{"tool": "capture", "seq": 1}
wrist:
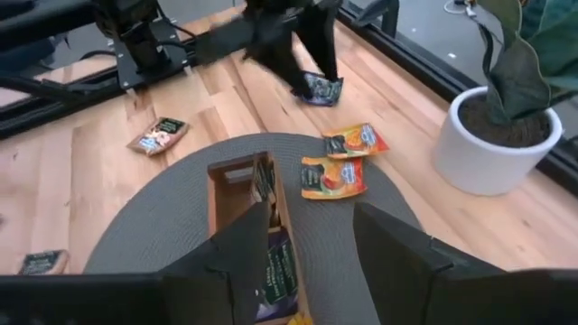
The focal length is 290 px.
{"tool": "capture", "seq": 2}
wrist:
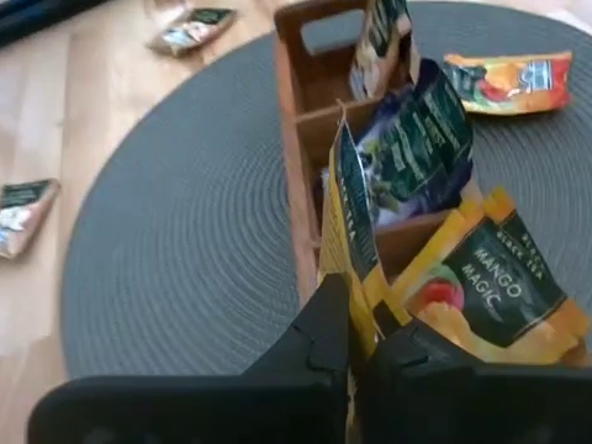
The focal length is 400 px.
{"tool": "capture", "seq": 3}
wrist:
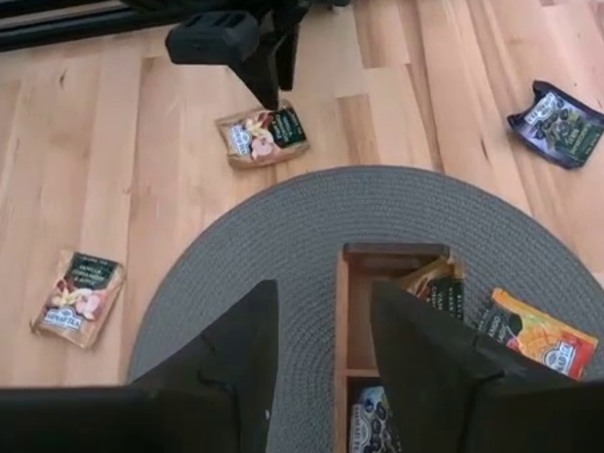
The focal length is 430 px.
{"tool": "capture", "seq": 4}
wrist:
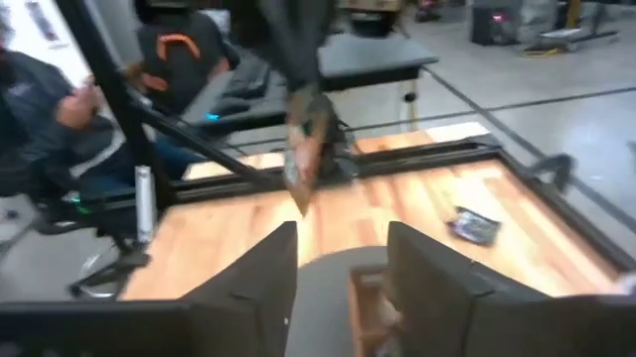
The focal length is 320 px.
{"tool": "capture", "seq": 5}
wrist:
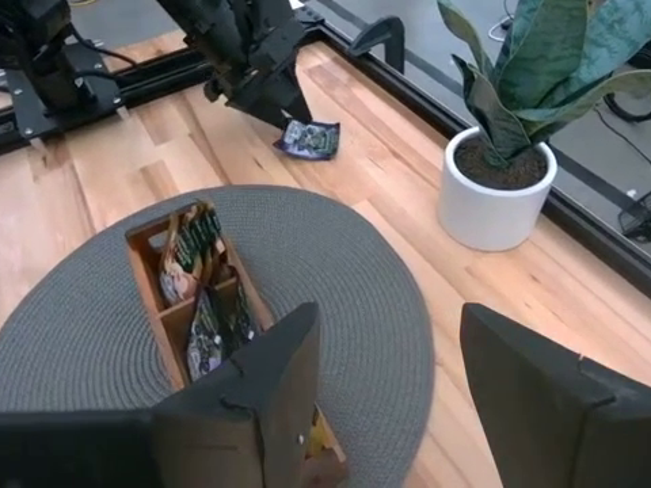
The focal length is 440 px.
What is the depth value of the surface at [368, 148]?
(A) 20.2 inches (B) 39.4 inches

(A)

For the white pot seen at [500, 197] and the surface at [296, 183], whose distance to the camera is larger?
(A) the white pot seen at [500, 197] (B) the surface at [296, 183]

(B)

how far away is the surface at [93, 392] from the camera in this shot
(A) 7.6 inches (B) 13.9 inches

(B)

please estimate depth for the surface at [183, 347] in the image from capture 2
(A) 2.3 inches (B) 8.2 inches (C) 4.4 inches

(B)

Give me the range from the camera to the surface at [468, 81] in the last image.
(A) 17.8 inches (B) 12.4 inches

(B)

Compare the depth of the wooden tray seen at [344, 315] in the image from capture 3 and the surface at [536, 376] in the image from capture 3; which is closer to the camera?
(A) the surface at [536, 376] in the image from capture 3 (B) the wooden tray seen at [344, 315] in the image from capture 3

(A)

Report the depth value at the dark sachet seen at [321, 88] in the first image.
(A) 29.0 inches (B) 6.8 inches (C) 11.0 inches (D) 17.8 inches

(D)

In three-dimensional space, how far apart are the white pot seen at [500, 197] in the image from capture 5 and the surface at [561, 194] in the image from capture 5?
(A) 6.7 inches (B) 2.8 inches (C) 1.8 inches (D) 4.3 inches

(D)

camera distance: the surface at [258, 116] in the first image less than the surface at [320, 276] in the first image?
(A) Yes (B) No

(B)

